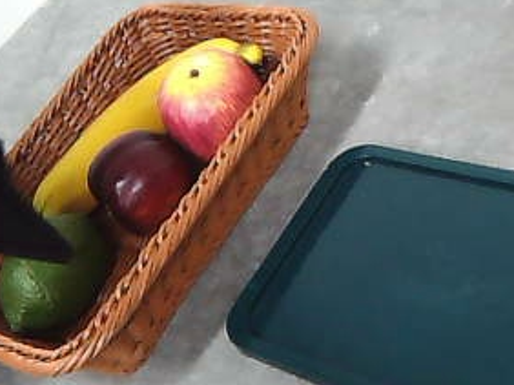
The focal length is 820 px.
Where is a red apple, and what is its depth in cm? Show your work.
Position in the image: (208, 97)
Edges: (173, 138), (236, 53)
Size in pixels = sqrt((236 - 173)^2 + (138 - 53)^2) = 106 px
True size ≈ 6.9 cm
Depth = focal length * true size / size in pixels = 820 * 6.9 / 106 = 53.4 cm
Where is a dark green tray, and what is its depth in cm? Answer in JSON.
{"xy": [502, 316], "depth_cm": 43.3}
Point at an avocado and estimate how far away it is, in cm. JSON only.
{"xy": [44, 289], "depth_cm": 49.7}
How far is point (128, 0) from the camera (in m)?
0.785
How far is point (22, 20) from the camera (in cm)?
83.9
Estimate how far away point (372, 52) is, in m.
0.606
